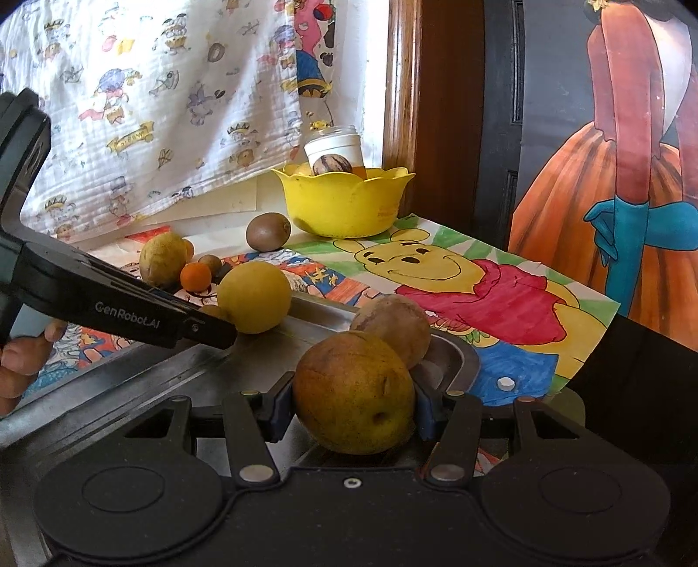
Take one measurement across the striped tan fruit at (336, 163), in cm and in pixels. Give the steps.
Physical size ≈ 4.6 cm
Edges: (313, 165), (350, 162)
Size in pixels = √((350 − 313)² + (165 − 162)²) = 37 px
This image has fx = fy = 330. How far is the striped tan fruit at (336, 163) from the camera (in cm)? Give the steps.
Distance from the camera = focal length × physical size / size in pixels = 330 × 4.6 / 37 = 41.0 cm
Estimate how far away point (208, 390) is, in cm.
18.2
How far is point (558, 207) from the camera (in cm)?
53.3
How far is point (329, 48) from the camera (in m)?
0.478
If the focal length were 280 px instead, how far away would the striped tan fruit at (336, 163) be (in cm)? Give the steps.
Distance from the camera = focal length × physical size / size in pixels = 280 × 4.6 / 37 = 34.8 cm
